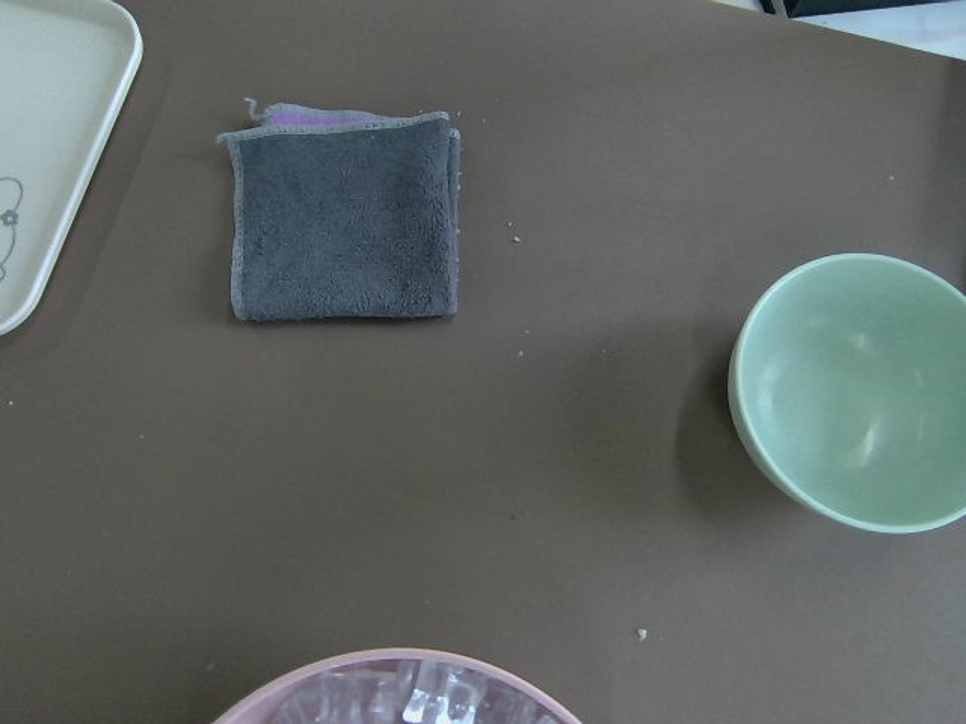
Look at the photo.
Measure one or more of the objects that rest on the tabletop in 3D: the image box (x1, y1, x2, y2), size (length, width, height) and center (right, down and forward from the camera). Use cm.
1. gray cloth: [219, 113, 460, 321], [12.9, 12.1, 1.7], [-7.9, -8.2, 39.5] cm

